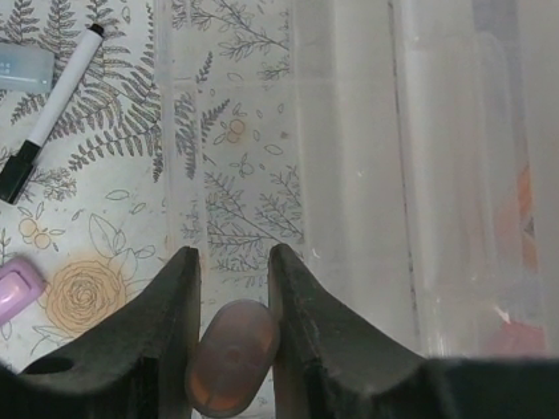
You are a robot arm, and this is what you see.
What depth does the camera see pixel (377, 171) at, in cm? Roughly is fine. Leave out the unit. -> 34
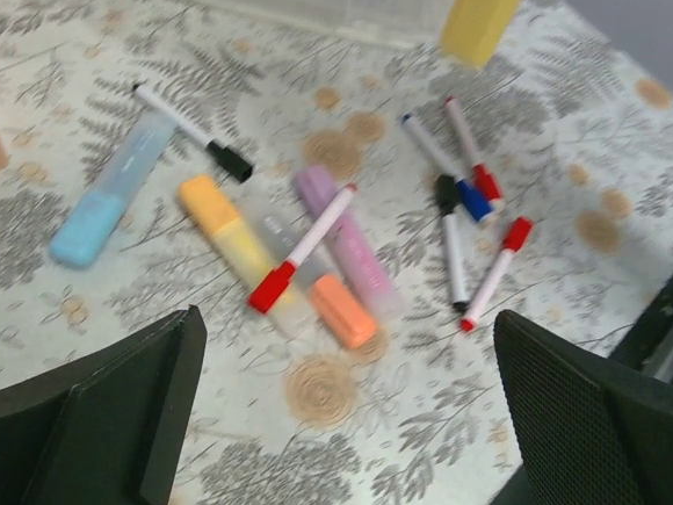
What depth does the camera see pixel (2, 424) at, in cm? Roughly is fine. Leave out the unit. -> 7
